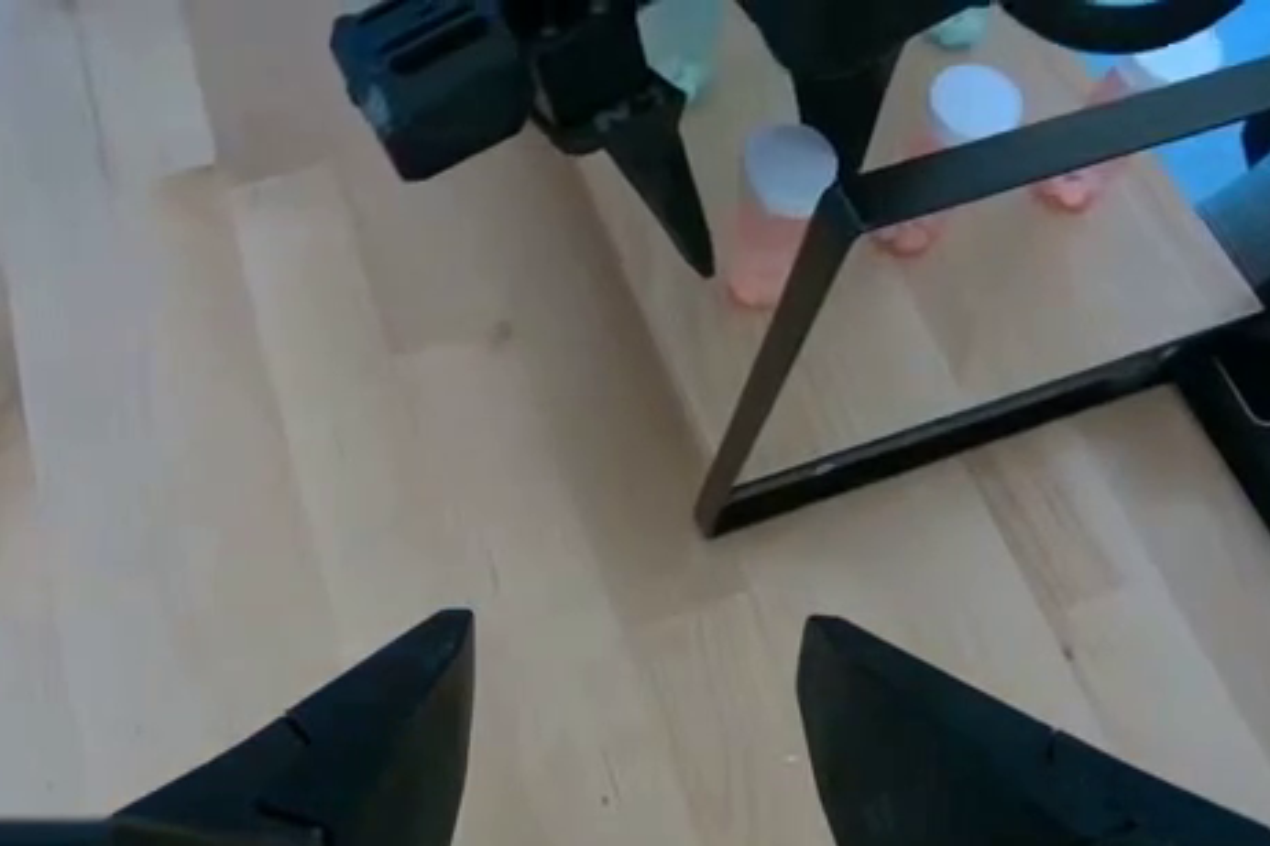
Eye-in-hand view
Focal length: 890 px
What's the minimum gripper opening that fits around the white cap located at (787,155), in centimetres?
around 2.5 centimetres
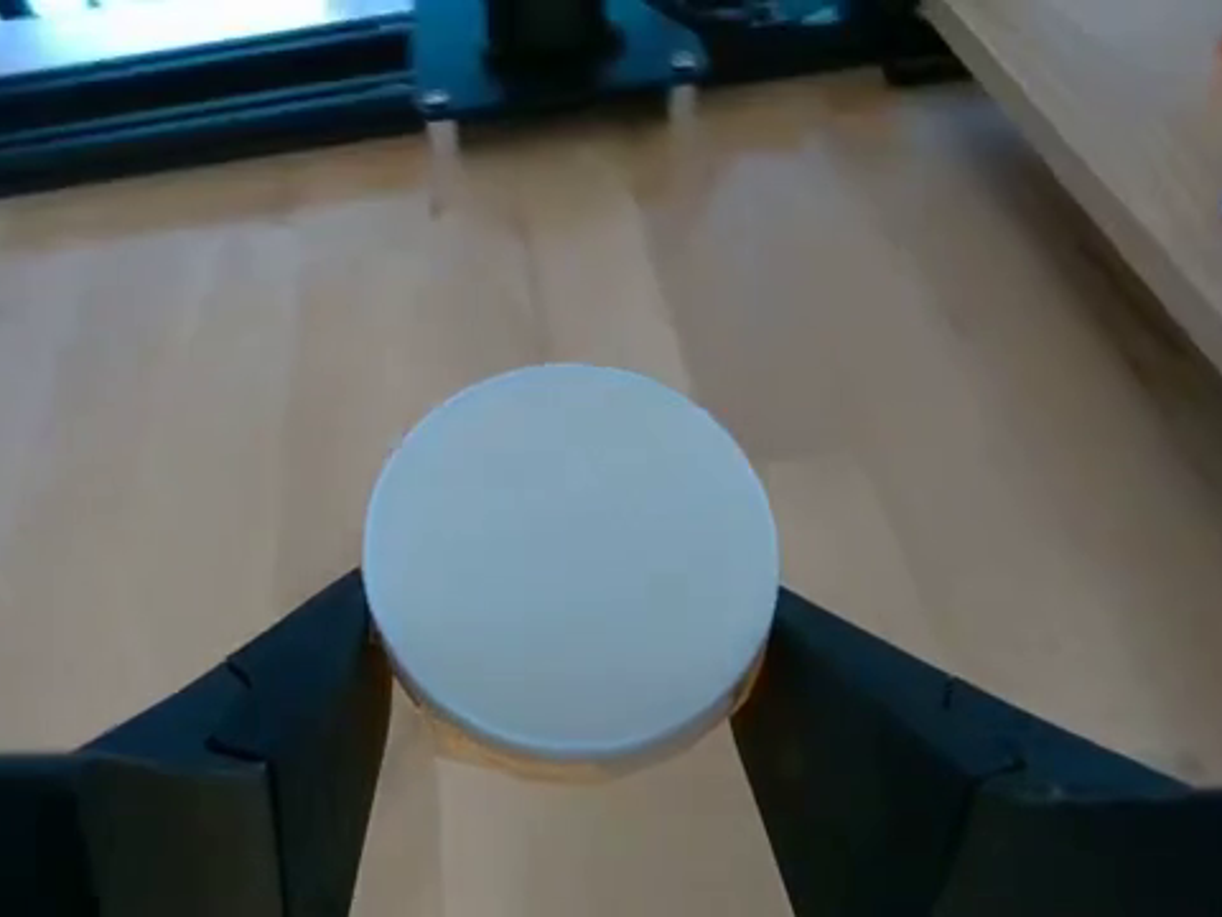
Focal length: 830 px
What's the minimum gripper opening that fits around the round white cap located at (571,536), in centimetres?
around 4.4 centimetres
